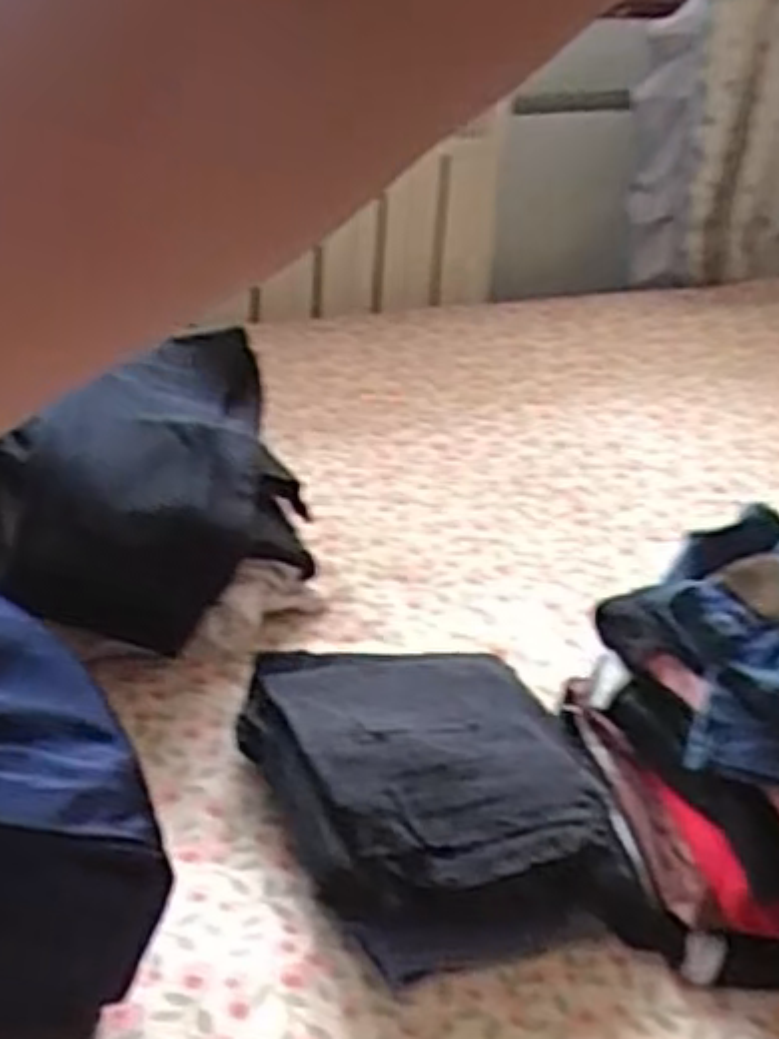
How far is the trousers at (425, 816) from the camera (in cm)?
87.8
